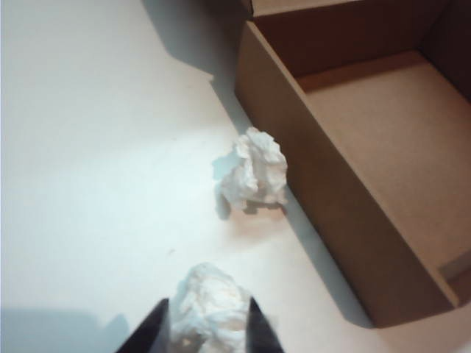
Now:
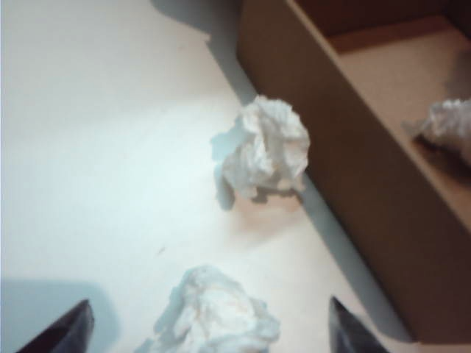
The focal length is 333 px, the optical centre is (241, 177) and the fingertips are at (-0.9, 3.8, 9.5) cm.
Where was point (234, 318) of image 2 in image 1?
[225, 300]
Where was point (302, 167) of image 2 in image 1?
[282, 185]
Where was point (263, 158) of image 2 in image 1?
[250, 178]
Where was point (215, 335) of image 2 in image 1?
[210, 312]
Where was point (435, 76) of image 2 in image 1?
[406, 105]
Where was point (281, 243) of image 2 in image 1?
[267, 246]
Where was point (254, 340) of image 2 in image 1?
[238, 313]
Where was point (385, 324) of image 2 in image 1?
[351, 314]
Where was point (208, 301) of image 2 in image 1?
[206, 287]
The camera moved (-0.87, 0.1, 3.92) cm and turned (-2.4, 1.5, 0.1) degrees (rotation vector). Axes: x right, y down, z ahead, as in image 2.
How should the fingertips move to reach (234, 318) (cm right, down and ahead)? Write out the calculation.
In image 1: (225, 300)
Lens distortion: small
Without the rotation = (225, 300) rotated by (2.4, -1.5, -0.1) degrees = (217, 285)
Shift in y = 285 - 318 = -33 px
Pixels from centre = 285 - 177 = 108 px
Depth = (focal length × move down - pixels from centre × move ahead) / shift = (333 × 0.1 - 108 × 3.92) / (-33) = (33.3 - 423.36) / (-33) = -390.06 / (-33) = 11.8 cm
Right of the camera = (x - centre x) × depth / focal length = (234 - 241) × 11.8 / 333 = -0.2 cm
Down from the camera = (y - centre y) × depth / focal length = (318 - 177) × 11.8 / 333 = 5.0 cm
From the fingertips = (right, down, depth) - fingertips = (-0.2, 5.0, 11.8) - (-0.9, 3.8, 9.5) = (0.7, 1.2, 2.3) cm
Would the fingertips close on that exact spot? no
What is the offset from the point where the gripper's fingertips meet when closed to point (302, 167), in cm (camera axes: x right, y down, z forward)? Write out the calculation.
In image 1: (282, 185)
Lens distortion: small
Without the rotation = (282, 185) rotated by (2.4, -1.5, -0.1) degrees = (273, 171)
Shift in x = 273 - 302 = -29 px
Pixels from centre = 273 - 241 = 32 px
Depth = (focal length × move right - pixels from centre × move ahead) / shift = (333 × (-0.87) - 32 × 3.92) / (-29) = (-289.71 - 125.44) / (-29) = -415.15 / (-29) = 14.3 cm
Right of the camera = (x - centre x) × depth / focal length = (302 - 241) × 14.3 / 333 = 2.6 cm
Down from the camera = (y - centre y) × depth / focal length = (167 - 177) × 14.3 / 333 = -0.4 cm
From the fingertips = (right, down, depth) - fingertips = (2.6, -0.4, 14.3) - (-0.9, 3.8, 9.5) = (3.5, -4.2, 4.8) cm
Would the fingertips close on that exact spot? no
